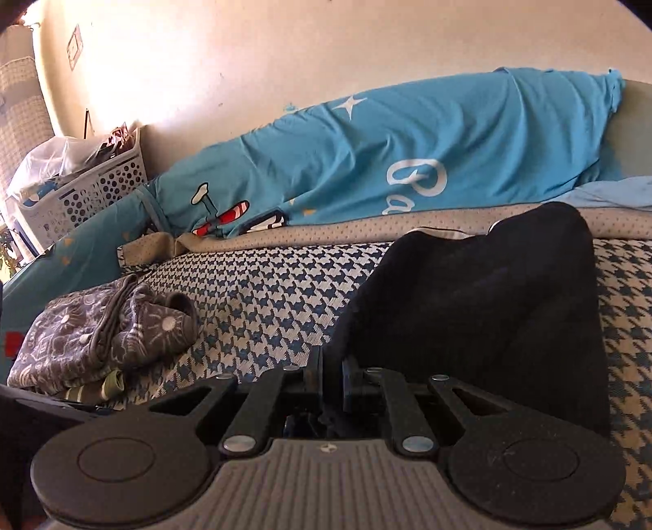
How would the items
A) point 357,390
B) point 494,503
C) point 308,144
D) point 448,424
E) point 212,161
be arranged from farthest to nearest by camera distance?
point 212,161 → point 308,144 → point 357,390 → point 448,424 → point 494,503

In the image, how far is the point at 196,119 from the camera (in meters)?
0.550

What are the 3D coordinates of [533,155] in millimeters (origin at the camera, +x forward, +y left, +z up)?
(245, -216, 133)

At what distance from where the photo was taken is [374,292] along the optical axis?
187 millimetres

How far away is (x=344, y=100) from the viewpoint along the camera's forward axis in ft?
1.150

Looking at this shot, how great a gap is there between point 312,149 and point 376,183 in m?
0.104

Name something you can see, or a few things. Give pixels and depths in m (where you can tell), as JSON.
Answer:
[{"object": "black t-shirt", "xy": [481, 294]}, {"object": "white basket", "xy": [82, 192], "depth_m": 0.516}]

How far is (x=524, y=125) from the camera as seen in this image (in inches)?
9.29

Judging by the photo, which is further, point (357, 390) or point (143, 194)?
point (143, 194)

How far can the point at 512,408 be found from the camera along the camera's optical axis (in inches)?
2.55

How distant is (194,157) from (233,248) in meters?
0.229

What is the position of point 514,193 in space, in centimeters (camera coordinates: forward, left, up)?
(27.0, -19.9, 9.5)

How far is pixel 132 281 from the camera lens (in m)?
0.389

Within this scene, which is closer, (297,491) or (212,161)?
(297,491)

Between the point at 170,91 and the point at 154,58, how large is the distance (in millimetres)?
125

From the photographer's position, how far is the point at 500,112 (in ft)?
0.814

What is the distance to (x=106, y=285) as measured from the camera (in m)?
0.375

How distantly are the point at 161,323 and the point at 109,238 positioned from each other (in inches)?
15.44
